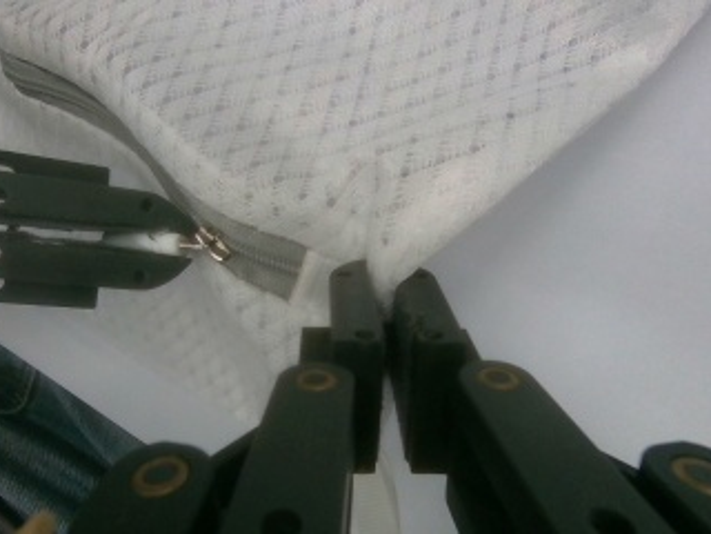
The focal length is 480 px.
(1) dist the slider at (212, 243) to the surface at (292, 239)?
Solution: Roughly 2 cm.
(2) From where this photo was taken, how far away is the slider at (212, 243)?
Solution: Roughly 13 cm.
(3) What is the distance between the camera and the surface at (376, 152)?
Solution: Roughly 13 cm.
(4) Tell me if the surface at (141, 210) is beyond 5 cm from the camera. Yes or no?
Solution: Yes.
